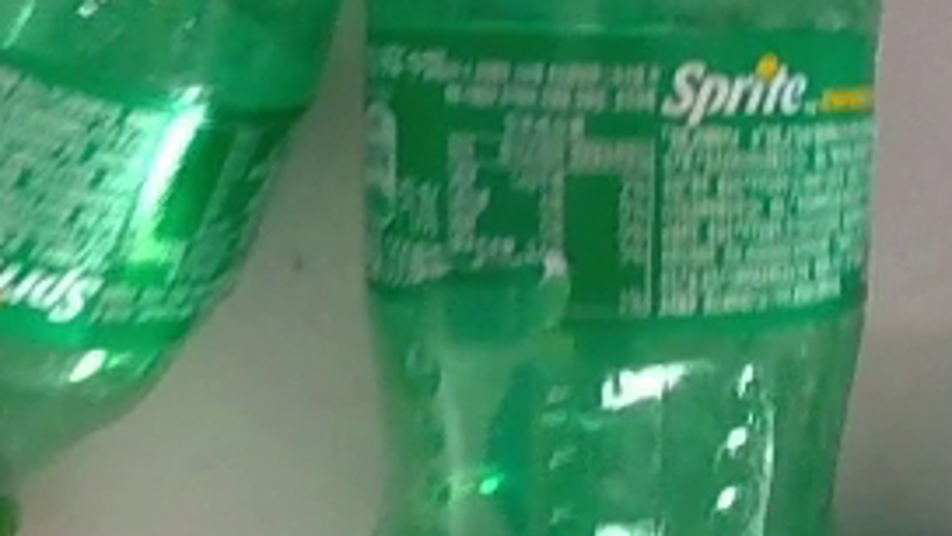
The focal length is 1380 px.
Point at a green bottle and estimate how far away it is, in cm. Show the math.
Position in the image: (624, 15)
Edge pixels: (370, 190), (867, 196)
Span in the image = √((867 − 370)² + (196 − 190)²) = 497 px
True span ≈ 5.5 cm
Distance from the camera = focal length × true span / span in the image = 1380 × 5.5 / 497 = 15.3 cm
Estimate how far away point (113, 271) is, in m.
0.150
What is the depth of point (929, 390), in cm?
20.3
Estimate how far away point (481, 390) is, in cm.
14.7
